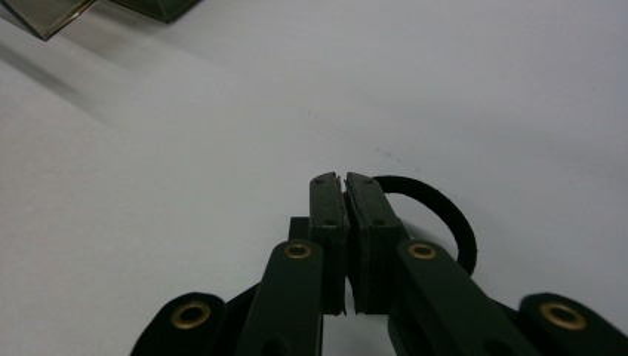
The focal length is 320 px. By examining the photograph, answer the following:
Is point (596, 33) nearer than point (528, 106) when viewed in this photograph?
No

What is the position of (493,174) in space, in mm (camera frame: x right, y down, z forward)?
(80, -1, 143)

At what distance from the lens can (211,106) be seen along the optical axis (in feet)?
0.586

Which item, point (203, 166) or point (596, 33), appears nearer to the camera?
point (203, 166)

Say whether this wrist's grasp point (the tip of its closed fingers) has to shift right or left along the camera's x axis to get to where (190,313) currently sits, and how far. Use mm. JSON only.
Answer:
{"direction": "left", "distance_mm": 31}

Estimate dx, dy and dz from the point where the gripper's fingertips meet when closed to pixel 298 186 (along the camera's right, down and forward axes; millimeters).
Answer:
(-16, -3, 36)

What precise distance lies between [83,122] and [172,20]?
0.095 m

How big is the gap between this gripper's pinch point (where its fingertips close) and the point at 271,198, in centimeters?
4.3

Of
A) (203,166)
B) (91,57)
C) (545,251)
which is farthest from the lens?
(91,57)

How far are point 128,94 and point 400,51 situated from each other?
0.163 metres

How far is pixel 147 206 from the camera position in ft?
0.487

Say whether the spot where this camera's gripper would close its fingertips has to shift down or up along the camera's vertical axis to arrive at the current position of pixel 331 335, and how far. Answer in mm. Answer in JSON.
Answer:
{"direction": "down", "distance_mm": 50}

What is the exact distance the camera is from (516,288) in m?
0.118

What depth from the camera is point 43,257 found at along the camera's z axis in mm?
140

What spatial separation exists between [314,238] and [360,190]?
0.023 m

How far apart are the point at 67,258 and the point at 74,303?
2.1 centimetres

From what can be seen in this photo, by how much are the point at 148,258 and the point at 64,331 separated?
38 millimetres

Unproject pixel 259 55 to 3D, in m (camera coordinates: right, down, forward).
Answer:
(-0.033, -0.075, 0.197)

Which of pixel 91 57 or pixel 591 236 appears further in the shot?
pixel 91 57

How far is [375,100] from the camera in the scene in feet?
0.560

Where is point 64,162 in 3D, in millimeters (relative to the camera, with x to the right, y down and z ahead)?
(-130, -8, 167)

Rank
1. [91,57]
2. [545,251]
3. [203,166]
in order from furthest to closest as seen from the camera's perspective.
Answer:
1. [91,57]
2. [203,166]
3. [545,251]

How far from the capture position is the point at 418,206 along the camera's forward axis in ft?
0.442

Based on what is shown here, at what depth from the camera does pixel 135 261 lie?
0.135m

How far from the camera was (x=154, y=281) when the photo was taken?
0.428 feet

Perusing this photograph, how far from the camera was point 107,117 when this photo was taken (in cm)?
18.1
